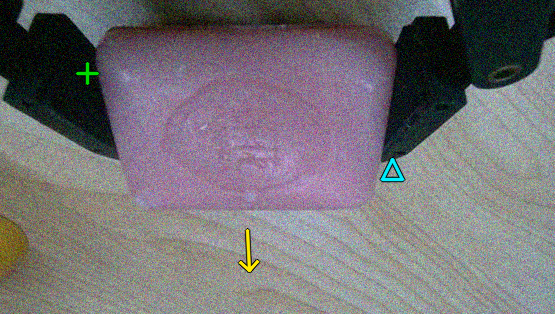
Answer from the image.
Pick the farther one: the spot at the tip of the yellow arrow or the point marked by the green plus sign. Probably the spot at the tip of the yellow arrow.
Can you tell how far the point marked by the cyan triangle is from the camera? Somewhere near 11.2cm.
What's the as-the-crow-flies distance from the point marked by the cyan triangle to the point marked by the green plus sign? That's roughly 10.5cm.
